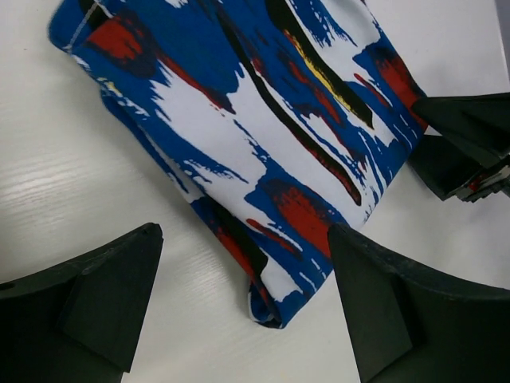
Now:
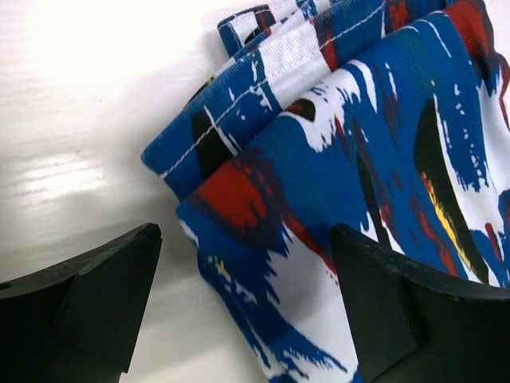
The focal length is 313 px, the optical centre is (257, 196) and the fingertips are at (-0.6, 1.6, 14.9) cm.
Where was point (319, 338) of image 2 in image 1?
[215, 155]
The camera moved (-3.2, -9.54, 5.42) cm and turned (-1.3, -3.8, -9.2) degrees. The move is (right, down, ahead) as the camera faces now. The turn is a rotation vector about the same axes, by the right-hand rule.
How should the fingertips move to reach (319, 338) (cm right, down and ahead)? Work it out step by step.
In image 1: (215, 155)
Lens distortion: small
Corrected for the turn = (215, 155) rotated by (1.3, 3.8, 9.2) degrees = (243, 144)
Disparity in y = 144 − 338 = -194 px
Pixels from centre = 144 − 196 = -52 px
Depth = (focal length × move down − pixels from centre × move ahead) ÷ disparity = (313 × (-9.54) − (-52) × 5.42) ÷ (-194) = (-2986.02 − (-281.84)) ÷ (-194) = -2704.18 ÷ (-194) = 13.9 cm
Right of the camera = (x − centre x) × depth ÷ focal length = (319 − 257) × 13.9 ÷ 313 = 2.8 cm
Down from the camera = (y − centre y) × depth ÷ focal length = (338 − 196) × 13.9 ÷ 313 = 6.3 cm
Offset = (right, down, depth) − fingertips = (2.8, 6.3, 13.9) − (-0.6, 1.6, 14.9) = (3.4, 4.7, -1.0) cm
Would closing now pinch that exact spot? no
